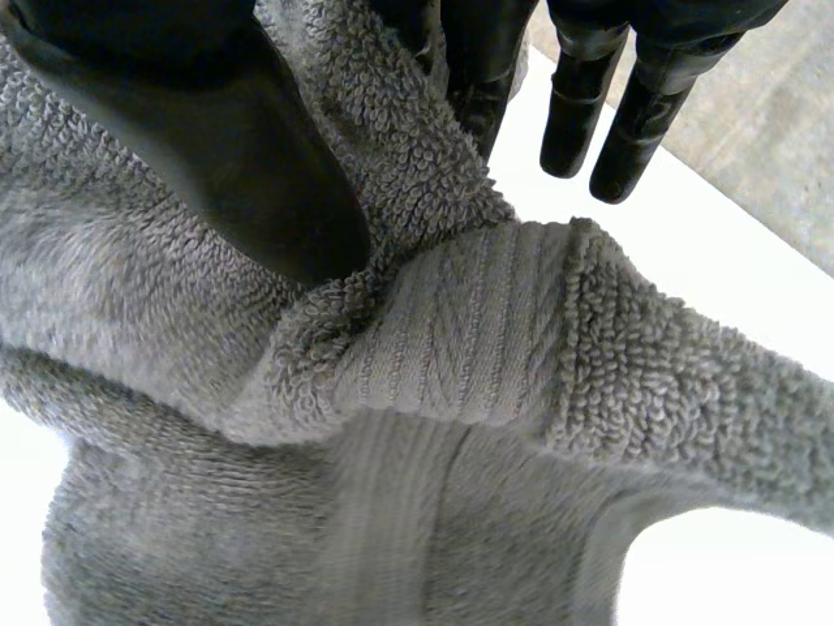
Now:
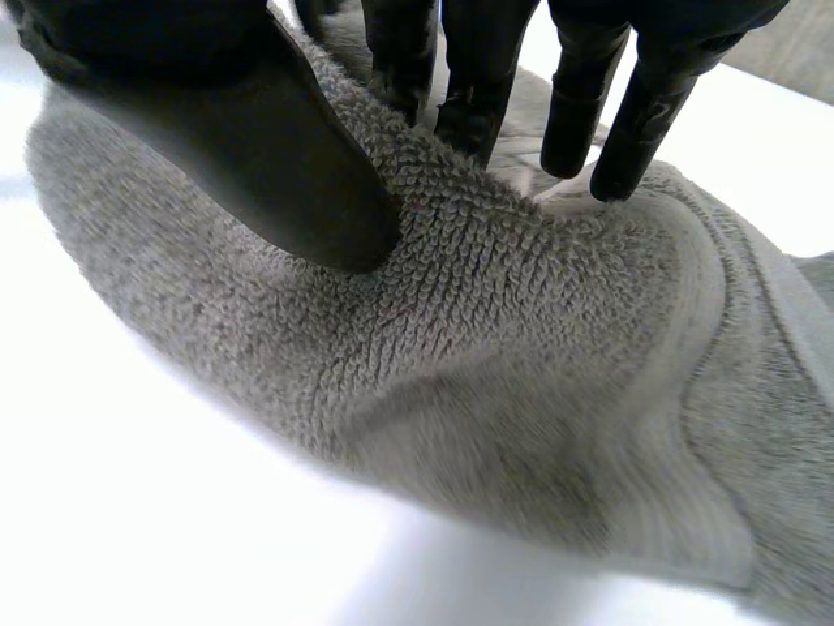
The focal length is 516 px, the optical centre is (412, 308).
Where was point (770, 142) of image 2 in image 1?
[684, 237]
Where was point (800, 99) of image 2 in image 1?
[718, 198]
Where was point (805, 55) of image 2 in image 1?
[729, 158]
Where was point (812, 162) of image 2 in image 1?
[714, 264]
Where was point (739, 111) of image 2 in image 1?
[664, 200]
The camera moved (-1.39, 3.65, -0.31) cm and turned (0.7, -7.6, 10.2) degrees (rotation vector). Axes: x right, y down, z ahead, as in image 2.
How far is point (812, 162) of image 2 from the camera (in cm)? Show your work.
Same point in image 1: (714, 264)
Lens distortion: small
Corrected for the turn = (714, 264) rotated by (-0.7, 7.6, -10.2) degrees = (800, 203)
Disparity in y = 203 - 162 = 41 px
Pixels from centre = 203 - 308 = -105 px
Depth = (focal length * move down - pixels from centre * move ahead) / disparity = (516 * 3.65 - (-105) * (-0.31)) / 41 = (1883.4 - 32.55) / 41 = 1850.85 / 41 = 45.1 cm
